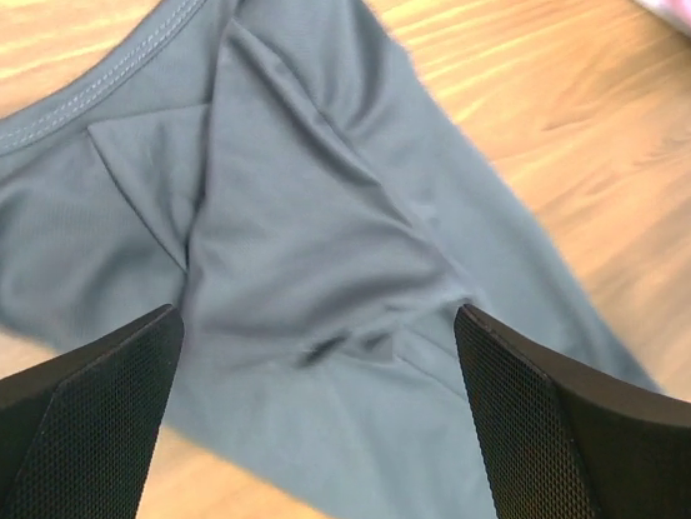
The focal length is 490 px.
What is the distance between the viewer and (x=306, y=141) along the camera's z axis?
0.795ft

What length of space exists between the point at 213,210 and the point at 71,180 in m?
0.059

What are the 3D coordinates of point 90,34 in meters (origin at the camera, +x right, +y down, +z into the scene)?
(-0.103, -0.091, 0.193)

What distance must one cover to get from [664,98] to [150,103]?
0.386m

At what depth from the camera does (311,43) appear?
23.6cm

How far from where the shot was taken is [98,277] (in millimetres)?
207

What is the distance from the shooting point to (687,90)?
0.401m

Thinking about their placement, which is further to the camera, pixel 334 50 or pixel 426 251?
pixel 426 251

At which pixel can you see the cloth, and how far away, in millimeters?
(308, 198), 249 millimeters

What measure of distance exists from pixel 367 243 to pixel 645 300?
27.5 centimetres

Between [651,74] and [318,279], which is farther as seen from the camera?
[651,74]

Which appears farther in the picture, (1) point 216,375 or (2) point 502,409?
(1) point 216,375

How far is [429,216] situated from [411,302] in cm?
5.1

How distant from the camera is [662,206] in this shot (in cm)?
40.3

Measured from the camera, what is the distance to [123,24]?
19.9 centimetres

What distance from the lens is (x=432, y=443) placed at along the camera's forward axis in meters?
0.309

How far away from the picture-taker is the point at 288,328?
25.3 cm

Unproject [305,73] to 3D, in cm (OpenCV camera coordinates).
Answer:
(-2.0, -9.1, 23.7)
